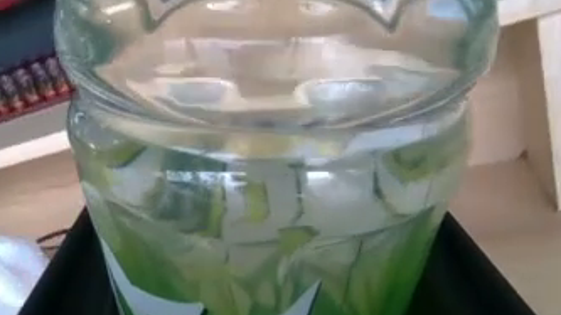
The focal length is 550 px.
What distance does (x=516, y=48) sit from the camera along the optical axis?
46.9cm

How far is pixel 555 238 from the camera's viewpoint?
0.438m

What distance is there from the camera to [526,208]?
0.481 m

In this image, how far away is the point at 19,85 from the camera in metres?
1.800

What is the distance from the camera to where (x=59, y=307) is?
8.5cm

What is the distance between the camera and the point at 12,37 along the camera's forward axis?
6.252ft

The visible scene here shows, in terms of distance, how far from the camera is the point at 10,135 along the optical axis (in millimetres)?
570

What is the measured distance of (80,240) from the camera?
9.7 cm

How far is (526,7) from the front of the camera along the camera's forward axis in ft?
1.324
